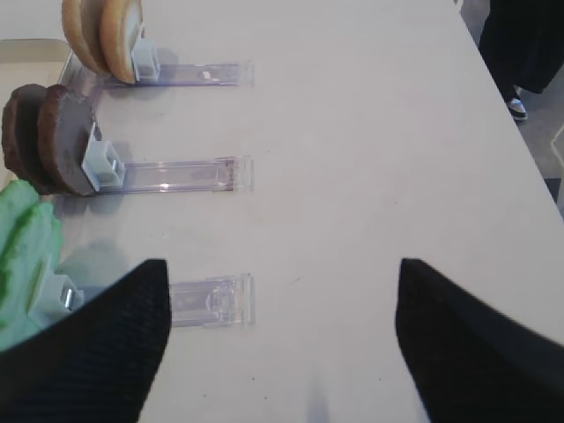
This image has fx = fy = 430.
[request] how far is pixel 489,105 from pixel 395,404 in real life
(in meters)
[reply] 0.323
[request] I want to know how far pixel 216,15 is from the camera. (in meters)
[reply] 0.534
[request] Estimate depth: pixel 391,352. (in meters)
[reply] 0.307
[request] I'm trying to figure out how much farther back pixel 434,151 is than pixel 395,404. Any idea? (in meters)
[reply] 0.129
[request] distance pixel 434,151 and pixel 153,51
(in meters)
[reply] 0.295
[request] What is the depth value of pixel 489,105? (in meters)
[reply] 0.458
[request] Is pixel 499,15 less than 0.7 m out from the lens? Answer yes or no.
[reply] no
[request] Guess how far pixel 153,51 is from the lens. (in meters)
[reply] 0.434
